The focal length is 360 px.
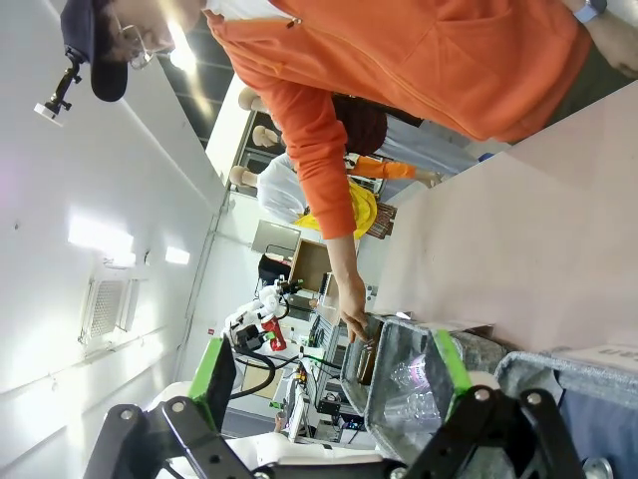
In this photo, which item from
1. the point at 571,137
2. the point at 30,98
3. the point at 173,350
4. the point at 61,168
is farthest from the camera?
the point at 173,350

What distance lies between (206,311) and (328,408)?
114.25 inches

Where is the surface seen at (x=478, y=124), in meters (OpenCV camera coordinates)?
(0.251, -0.194, 0.516)

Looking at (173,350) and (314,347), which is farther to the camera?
(173,350)

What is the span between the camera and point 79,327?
224.5 cm

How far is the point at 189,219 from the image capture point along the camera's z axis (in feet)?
14.373

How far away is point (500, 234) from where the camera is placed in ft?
1.762

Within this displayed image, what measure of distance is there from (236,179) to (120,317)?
175.2 centimetres

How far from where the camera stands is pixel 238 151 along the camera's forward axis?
174.89 inches

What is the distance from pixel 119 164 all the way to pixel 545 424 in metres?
2.913

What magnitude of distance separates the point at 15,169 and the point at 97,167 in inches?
31.58

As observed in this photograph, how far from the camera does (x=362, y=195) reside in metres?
2.677

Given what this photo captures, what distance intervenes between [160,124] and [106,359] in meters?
2.201

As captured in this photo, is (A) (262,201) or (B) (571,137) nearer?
(B) (571,137)

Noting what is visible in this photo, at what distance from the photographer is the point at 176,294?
443.0 centimetres

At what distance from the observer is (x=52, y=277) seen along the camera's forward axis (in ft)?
6.042

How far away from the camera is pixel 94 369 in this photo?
2.525 m

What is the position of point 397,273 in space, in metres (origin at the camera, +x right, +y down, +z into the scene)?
(0.220, 0.080, 1.015)

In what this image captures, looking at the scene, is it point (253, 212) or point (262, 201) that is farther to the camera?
point (253, 212)

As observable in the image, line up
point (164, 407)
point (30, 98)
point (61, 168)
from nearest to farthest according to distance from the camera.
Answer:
point (164, 407) < point (30, 98) < point (61, 168)

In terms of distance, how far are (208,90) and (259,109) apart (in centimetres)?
280.0

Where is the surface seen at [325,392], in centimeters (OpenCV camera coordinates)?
(3.5, 106.5, 247.3)

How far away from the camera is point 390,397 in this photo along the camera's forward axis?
656mm
